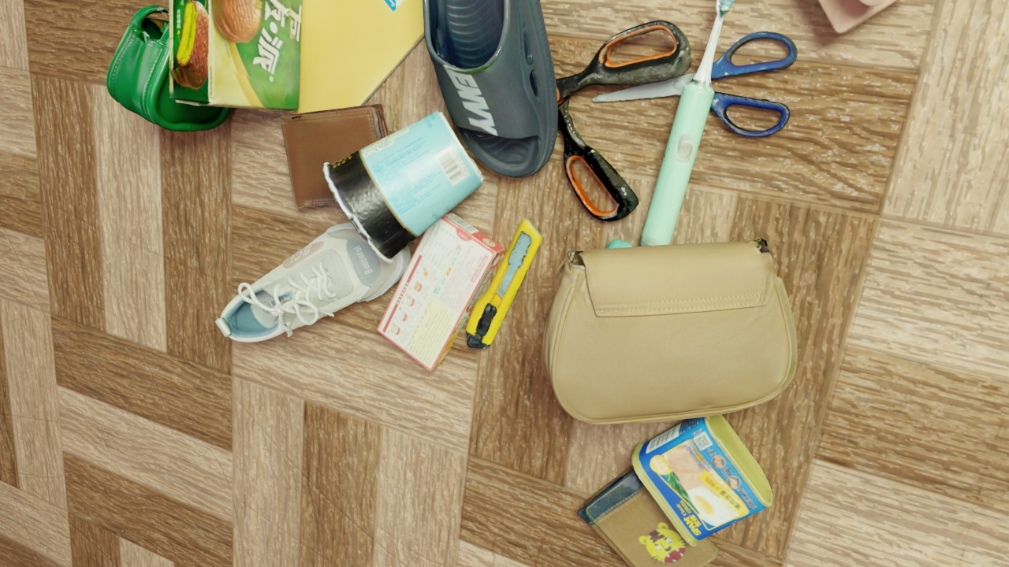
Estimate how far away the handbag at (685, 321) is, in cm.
60.0
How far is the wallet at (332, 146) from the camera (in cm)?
74.6
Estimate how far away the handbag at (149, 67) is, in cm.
74.5
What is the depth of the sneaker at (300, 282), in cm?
77.5
